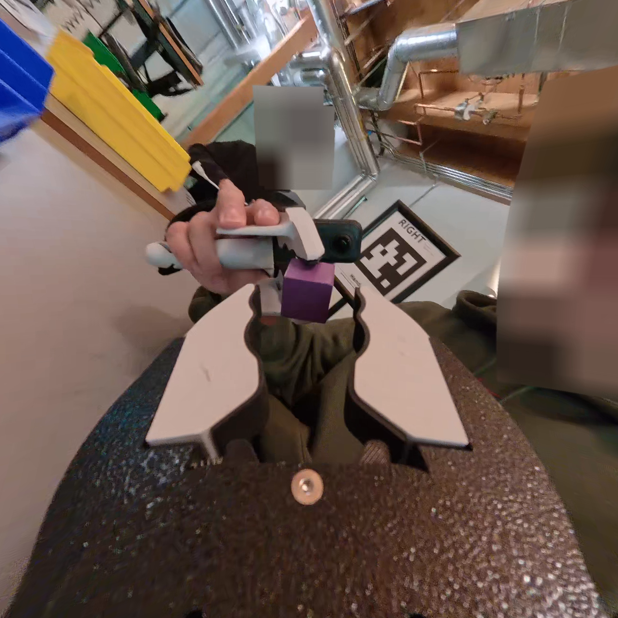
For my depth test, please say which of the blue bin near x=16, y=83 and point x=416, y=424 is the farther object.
The blue bin near x=16, y=83.
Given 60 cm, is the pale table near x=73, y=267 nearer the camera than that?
Yes.
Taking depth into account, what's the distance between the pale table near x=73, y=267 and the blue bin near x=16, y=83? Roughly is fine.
24 cm.
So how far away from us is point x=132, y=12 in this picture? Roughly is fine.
205 cm.
